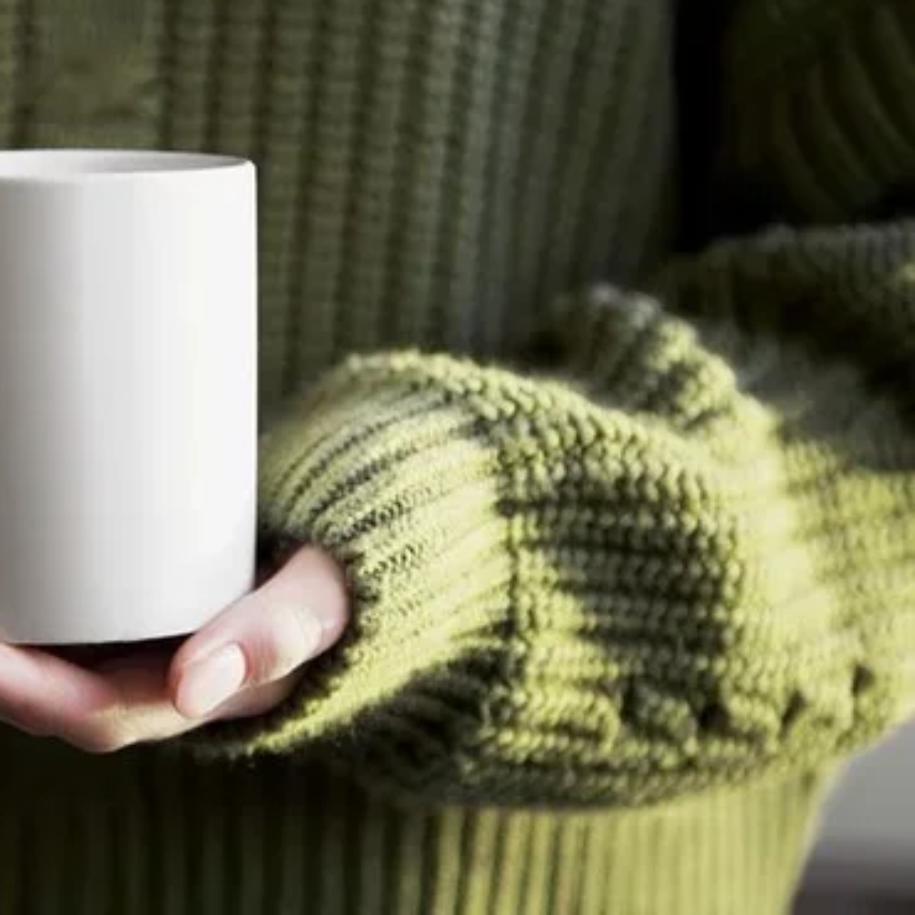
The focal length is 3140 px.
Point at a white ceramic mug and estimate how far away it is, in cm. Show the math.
Position in the image: (63, 391)
Opposite edges: (58, 154), (68, 639)
Apparent size = √((68 - 58)² + (639 - 154)²) = 485 px
True size ≈ 9.9 cm
Depth = focal length × true size / apparent size = 3140 × 9.9 / 485 = 64.1 cm
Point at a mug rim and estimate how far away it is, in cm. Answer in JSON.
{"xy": [53, 164], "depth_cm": 67.8}
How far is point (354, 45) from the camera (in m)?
0.81
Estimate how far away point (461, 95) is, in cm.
81.3
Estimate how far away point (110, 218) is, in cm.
62.4
